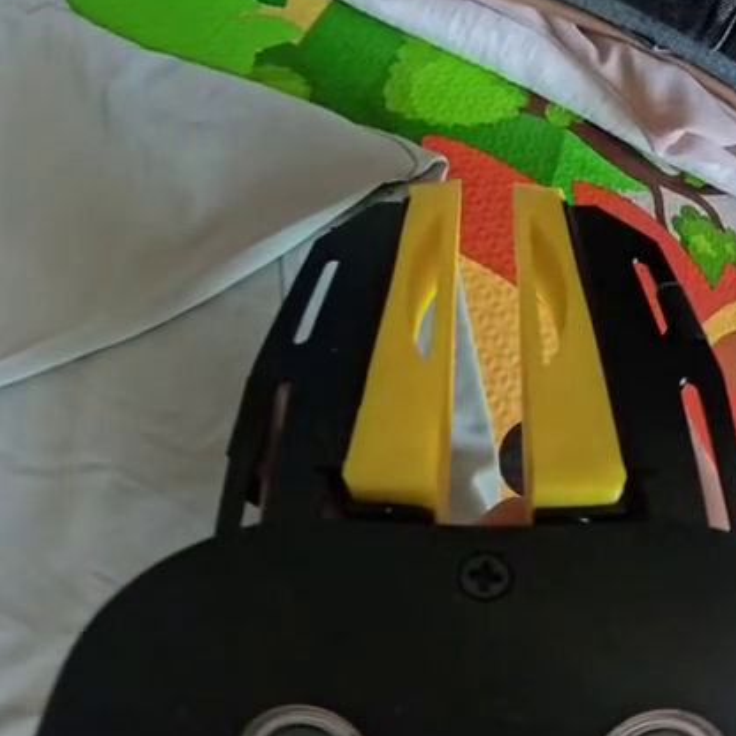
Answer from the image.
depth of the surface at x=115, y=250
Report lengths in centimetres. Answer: 23.2cm.
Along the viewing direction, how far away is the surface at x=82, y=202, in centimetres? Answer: 23.3cm.
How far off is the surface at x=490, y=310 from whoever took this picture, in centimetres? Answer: 24.8cm.
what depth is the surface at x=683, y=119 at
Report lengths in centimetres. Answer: 20.5cm.
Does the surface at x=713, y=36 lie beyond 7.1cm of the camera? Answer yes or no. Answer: Yes.
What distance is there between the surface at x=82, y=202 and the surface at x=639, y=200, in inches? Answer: 12.7in.
